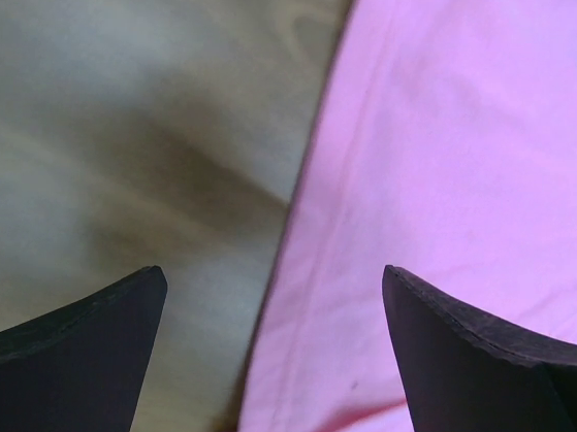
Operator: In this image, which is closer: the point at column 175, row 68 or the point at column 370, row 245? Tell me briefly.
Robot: Looks like the point at column 175, row 68.
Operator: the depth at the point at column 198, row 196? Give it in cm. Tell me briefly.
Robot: Somewhere near 16.6 centimeters.
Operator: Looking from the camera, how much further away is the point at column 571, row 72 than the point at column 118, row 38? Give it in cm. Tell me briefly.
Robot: The gap is 6.0 centimeters.
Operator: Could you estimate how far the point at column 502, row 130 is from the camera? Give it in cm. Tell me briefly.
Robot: Looks like 20.0 centimeters.
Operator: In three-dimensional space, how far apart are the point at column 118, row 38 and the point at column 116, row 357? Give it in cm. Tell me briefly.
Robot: That's roughly 10.8 centimeters.
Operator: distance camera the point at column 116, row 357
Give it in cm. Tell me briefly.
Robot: Close to 10.7 centimeters.
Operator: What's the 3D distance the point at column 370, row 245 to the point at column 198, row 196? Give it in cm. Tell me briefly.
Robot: ~8.4 centimeters
